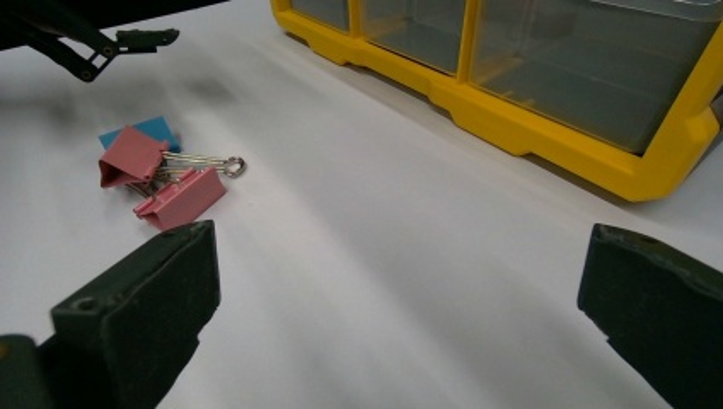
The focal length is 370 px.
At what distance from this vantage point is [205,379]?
14.3cm

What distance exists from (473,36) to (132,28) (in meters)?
0.453

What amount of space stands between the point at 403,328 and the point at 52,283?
174mm

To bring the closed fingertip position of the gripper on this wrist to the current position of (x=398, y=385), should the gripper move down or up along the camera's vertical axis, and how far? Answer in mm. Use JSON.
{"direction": "down", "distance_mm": 60}

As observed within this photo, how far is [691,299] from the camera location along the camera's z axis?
6.6 cm

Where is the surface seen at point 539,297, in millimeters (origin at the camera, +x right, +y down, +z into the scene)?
(76, 40, 158)

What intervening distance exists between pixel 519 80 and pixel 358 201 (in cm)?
11.9

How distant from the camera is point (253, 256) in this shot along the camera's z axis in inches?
7.30

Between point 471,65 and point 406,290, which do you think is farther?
point 471,65

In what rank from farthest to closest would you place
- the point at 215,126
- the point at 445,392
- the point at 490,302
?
1. the point at 215,126
2. the point at 490,302
3. the point at 445,392

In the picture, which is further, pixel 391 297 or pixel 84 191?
pixel 84 191

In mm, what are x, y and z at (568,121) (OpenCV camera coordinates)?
(116, -46, 206)

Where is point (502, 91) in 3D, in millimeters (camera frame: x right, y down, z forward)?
(88, -71, 230)

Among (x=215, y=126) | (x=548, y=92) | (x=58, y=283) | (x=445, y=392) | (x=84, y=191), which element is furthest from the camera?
(x=215, y=126)

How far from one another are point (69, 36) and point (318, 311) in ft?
0.802

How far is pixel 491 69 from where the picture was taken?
0.749ft

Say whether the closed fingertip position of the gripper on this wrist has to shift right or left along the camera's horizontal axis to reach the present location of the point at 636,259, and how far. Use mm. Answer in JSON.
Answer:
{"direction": "right", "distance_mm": 48}

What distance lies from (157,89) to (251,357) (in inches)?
11.29

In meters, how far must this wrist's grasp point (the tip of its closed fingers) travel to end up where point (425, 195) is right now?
0.101

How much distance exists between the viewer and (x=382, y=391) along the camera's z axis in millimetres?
135

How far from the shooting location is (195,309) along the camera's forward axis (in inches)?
3.02

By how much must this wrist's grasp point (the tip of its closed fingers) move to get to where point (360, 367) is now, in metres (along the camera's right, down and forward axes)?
(-0.009, 0.056, 0.030)

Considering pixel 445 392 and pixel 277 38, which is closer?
pixel 445 392

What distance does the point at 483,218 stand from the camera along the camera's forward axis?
19.3 centimetres

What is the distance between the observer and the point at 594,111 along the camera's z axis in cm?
19.3

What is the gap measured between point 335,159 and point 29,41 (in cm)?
21.1

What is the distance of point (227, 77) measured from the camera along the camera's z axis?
1.124ft
